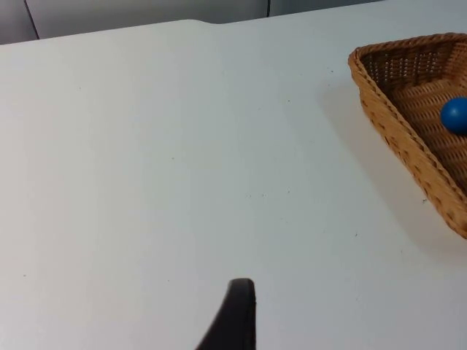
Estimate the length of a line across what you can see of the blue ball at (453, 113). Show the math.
Physical span ≈ 4.2 cm
Opposite edges: (453, 98), (453, 133)
Apparent span = 133 - 98 = 35 px
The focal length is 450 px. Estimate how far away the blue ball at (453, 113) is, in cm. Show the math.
Depth = focal length · physical span / apparent span = 450 · 4.2 / 35 = 54.0 cm
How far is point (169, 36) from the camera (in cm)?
73.5
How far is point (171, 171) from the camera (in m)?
0.536
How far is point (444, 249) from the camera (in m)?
0.467
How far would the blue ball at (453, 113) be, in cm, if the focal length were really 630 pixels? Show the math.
Depth = focal length · physical span / apparent span = 630 · 4.2 / 35 = 75.6 cm
